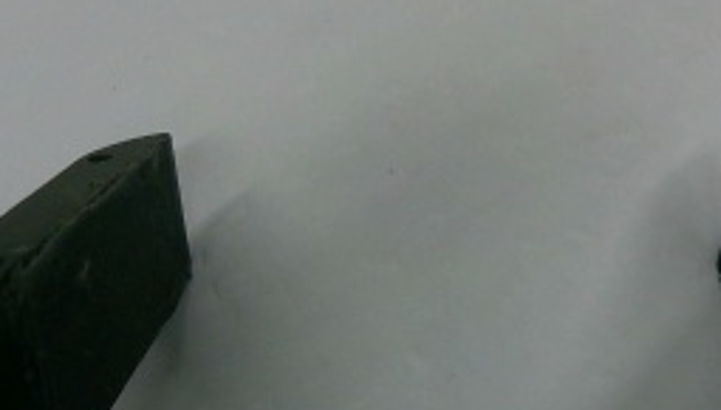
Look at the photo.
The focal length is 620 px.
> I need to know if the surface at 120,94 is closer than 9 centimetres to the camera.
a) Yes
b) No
b) No
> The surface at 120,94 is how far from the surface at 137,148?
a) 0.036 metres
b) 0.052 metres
b) 0.052 metres
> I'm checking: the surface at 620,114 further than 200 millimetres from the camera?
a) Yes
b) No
b) No
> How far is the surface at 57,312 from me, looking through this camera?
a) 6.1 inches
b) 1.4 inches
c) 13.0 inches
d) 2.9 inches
d) 2.9 inches
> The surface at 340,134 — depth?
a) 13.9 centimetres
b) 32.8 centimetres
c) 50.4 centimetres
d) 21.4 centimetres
a) 13.9 centimetres
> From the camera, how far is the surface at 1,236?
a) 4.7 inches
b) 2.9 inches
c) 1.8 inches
b) 2.9 inches
